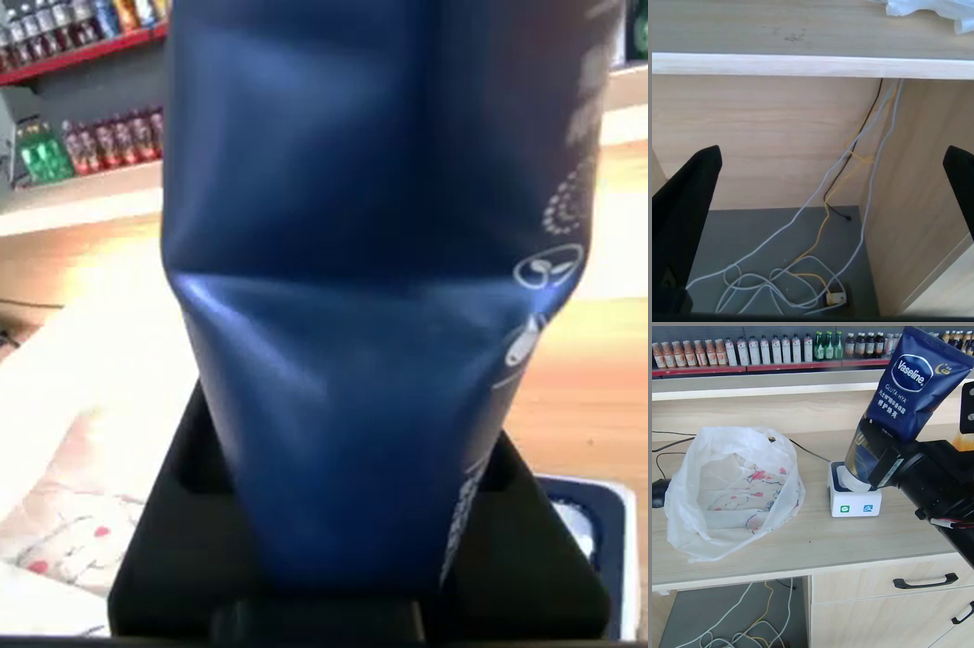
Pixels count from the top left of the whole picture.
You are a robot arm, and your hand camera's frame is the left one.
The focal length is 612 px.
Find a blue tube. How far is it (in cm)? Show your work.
Position in the image: (378, 279)
Edge pixels: (172, 286), (569, 297)
Apparent size = sqrt((569 - 172)**2 + (297 - 286)**2) = 397 px
True size ~ 3.5 cm
Distance from the camera = focal length * true size / apparent size = 612 * 3.5 / 397 = 5.4 cm
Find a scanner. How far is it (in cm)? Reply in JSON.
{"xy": [602, 522], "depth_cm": 23.9}
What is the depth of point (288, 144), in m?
0.045
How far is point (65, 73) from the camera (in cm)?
225.8
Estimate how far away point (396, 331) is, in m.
0.051
